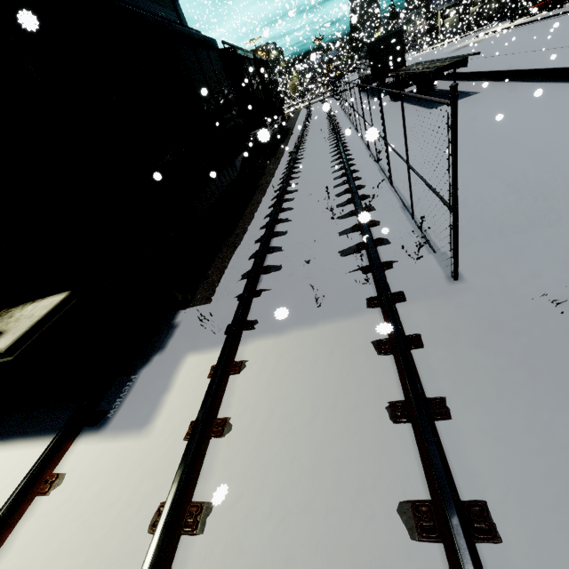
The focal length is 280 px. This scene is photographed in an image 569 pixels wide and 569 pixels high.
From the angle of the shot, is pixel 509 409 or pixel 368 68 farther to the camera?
pixel 368 68

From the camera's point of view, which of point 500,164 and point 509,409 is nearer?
point 509,409

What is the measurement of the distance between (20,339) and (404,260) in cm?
475

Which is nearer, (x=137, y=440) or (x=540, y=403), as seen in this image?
(x=540, y=403)

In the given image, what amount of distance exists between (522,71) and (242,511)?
715 inches

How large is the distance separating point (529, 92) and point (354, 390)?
559 inches

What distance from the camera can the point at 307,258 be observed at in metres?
5.32

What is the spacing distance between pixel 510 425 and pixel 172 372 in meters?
3.68

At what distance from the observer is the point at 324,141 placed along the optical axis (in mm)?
14250

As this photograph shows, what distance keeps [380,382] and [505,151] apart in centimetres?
765

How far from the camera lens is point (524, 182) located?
17.6ft

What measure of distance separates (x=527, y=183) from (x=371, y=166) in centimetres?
400

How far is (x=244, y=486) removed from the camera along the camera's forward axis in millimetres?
2400

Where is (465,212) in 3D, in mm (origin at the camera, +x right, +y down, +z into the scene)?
(3137, -1257, 4934)

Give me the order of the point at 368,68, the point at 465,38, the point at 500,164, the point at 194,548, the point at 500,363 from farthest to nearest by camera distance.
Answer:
the point at 465,38 → the point at 368,68 → the point at 500,164 → the point at 500,363 → the point at 194,548

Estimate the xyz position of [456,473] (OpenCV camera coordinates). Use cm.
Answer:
(121, 133, 201)

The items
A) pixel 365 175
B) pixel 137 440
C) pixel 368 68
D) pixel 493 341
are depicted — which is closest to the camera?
pixel 493 341

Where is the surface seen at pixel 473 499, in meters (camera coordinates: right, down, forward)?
(1.24, 1.41, 1.87)

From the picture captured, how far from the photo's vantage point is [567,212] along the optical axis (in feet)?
15.0

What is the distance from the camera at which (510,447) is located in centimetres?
201

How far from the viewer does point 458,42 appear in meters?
46.8

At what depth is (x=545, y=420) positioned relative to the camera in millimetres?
2080

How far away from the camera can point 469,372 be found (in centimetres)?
254
